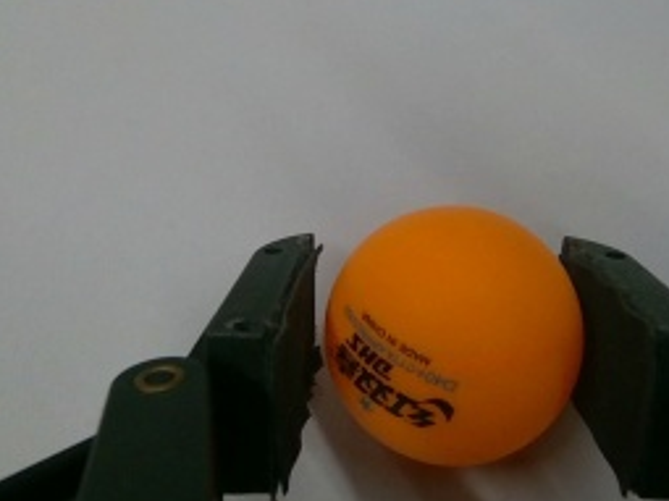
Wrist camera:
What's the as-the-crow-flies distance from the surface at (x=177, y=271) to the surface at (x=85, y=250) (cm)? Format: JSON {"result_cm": 2.2}
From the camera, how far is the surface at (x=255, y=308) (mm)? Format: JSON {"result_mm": 74}
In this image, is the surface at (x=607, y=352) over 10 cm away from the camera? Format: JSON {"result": false}
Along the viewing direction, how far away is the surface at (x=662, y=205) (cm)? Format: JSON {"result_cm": 11.4}
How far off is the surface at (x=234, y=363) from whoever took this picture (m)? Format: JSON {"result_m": 0.068}
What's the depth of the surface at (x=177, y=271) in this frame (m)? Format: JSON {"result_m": 0.122}
